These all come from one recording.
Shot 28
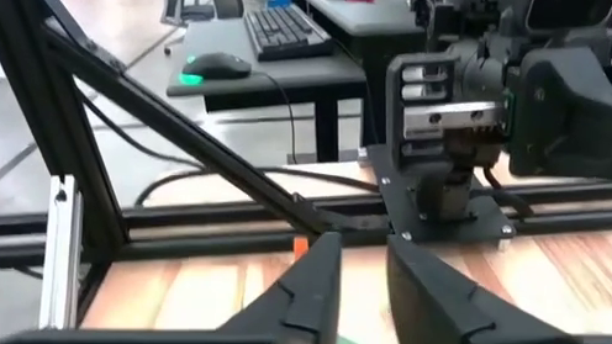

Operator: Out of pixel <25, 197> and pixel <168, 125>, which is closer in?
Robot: Pixel <168, 125>.
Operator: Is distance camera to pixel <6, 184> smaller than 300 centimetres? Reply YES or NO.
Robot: YES.
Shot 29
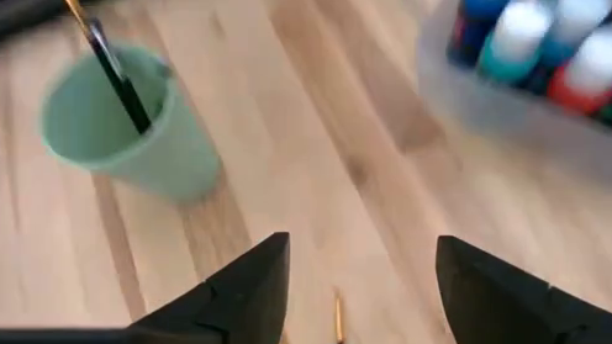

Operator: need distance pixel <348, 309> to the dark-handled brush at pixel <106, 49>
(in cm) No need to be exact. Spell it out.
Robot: Twenty-one centimetres.
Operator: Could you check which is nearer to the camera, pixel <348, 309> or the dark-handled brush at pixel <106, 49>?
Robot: The dark-handled brush at pixel <106, 49>.
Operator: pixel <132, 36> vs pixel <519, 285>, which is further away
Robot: Pixel <132, 36>.
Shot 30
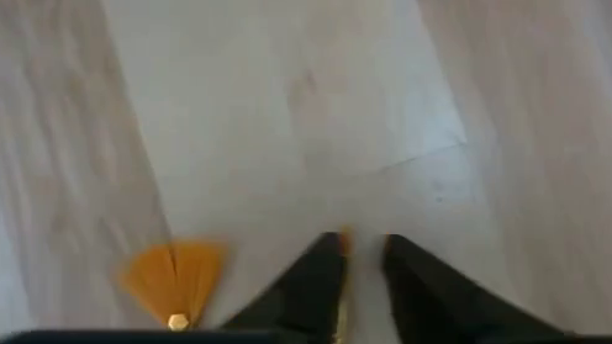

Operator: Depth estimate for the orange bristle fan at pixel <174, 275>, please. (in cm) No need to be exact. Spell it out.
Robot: Nine centimetres.
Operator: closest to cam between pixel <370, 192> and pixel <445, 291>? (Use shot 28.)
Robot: Pixel <445, 291>.
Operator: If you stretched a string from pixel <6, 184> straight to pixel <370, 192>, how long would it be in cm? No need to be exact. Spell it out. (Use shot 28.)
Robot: Two hundred thirty-two centimetres.
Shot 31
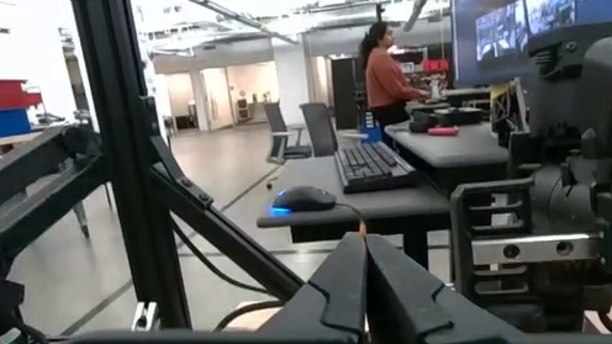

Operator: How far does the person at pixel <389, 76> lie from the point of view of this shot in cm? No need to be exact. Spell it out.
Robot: Three hundred seven centimetres.
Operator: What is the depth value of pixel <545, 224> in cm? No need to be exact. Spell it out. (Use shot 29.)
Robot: Twenty-seven centimetres.
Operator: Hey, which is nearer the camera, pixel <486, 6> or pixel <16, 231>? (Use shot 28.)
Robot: Pixel <486, 6>.
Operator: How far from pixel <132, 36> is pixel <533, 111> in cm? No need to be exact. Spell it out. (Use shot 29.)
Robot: Thirty-six centimetres.
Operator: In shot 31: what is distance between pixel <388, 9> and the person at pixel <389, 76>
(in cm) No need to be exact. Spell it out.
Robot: Two hundred nine centimetres.
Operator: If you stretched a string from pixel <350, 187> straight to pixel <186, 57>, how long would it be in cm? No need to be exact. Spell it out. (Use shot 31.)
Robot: Four hundred sixty-six centimetres.
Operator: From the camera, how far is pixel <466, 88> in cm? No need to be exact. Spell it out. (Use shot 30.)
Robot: Nine centimetres.
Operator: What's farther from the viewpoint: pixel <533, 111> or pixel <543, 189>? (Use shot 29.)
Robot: Pixel <543, 189>.
